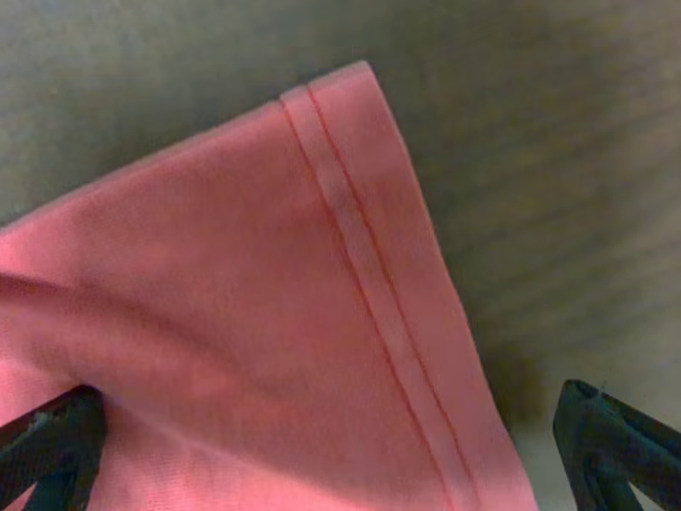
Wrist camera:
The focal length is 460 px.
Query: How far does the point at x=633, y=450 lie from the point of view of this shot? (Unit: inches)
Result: Maybe 2.9 inches.
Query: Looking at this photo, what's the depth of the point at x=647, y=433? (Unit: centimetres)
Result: Somewhere near 7.3 centimetres.
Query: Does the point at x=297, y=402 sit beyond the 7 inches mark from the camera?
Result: no
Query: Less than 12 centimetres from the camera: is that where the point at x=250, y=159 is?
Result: yes
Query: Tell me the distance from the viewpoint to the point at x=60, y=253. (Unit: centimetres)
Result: Looks like 9.6 centimetres.
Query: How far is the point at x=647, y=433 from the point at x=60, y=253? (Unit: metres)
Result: approx 0.114 metres
